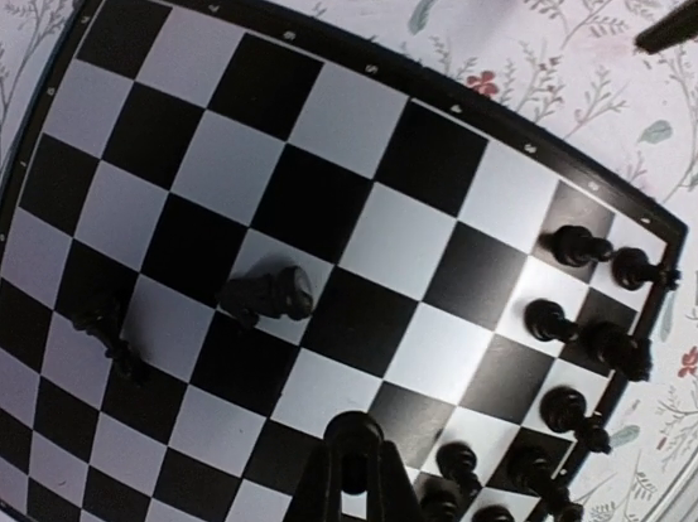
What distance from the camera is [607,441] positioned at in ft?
0.41

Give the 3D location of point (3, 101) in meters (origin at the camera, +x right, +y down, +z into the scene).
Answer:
(-0.162, -0.072, 0.146)

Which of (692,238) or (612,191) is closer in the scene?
(612,191)

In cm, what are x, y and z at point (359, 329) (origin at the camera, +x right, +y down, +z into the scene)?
(0.4, 2.4, 15.0)

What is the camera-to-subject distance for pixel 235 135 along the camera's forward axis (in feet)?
0.46

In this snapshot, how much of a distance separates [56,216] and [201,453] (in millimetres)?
108

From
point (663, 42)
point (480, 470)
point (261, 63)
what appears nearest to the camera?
point (663, 42)

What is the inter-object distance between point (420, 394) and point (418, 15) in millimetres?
148

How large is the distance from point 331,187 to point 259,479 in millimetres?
117

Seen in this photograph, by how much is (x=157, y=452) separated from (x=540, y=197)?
180mm

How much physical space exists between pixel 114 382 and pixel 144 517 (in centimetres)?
6.9

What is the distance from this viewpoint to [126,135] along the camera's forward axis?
137 millimetres

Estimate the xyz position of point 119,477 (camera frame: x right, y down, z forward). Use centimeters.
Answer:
(-9.9, 9.5, 15.3)

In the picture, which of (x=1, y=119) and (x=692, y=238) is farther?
(x=692, y=238)

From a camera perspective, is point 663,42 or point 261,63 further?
point 261,63

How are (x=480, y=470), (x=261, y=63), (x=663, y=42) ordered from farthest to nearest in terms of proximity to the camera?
1. (x=480, y=470)
2. (x=261, y=63)
3. (x=663, y=42)

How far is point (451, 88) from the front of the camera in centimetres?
14.2

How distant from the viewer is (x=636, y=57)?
0.16 m

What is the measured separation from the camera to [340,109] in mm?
141

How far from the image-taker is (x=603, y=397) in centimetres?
15.9

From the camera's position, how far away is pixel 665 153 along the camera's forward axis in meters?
0.17

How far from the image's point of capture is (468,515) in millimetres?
163

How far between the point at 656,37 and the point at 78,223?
19.9 cm
